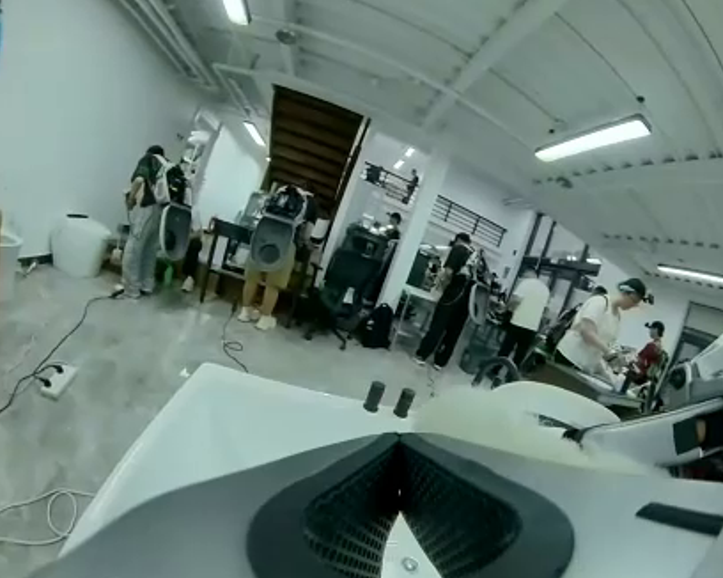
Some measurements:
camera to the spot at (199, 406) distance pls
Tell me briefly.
It's roughly 56 cm from the lens.

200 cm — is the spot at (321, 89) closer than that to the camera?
No

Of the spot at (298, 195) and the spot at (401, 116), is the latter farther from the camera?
Yes

